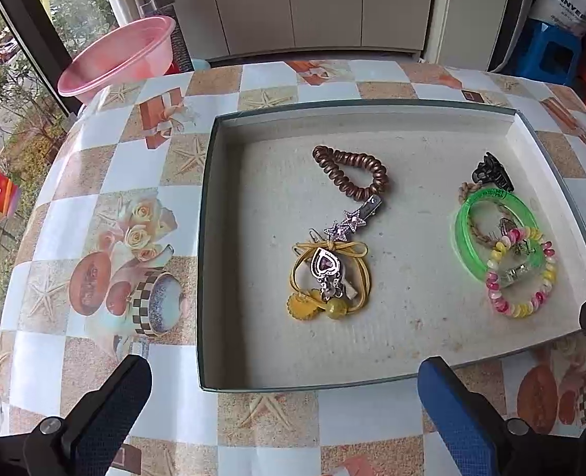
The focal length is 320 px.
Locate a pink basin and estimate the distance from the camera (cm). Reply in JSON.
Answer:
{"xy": [119, 57], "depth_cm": 84.0}

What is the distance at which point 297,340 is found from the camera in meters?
0.19

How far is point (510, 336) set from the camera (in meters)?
0.17

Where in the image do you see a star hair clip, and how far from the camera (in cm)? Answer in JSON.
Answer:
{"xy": [352, 223], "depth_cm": 21.2}

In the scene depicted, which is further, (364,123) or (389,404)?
(364,123)

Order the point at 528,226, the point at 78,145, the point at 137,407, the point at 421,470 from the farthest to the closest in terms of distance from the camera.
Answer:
the point at 78,145, the point at 528,226, the point at 421,470, the point at 137,407

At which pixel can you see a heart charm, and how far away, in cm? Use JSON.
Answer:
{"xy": [329, 275], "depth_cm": 19.4}

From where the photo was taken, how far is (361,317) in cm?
19.1

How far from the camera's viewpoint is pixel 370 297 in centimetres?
19.6

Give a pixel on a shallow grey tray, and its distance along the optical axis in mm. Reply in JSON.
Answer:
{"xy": [425, 145], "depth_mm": 258}

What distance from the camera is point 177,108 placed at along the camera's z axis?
30.9cm

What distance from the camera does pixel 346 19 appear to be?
1.09 metres

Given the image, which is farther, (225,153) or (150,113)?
(150,113)

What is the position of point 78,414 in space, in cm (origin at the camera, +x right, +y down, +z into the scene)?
(-5.8, 4.6, 6.2)

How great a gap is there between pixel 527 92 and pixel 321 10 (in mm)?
1057

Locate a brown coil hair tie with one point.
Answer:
[352,171]

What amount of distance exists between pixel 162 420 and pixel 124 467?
0.152 feet

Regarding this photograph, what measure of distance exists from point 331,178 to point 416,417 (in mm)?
169

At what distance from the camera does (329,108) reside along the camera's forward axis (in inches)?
9.77

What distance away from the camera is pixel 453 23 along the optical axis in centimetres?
92.1

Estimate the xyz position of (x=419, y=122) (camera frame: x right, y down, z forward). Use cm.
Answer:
(11.4, -10.6, 26.1)

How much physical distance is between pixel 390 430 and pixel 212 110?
0.32 metres

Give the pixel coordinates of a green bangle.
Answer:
[498,233]
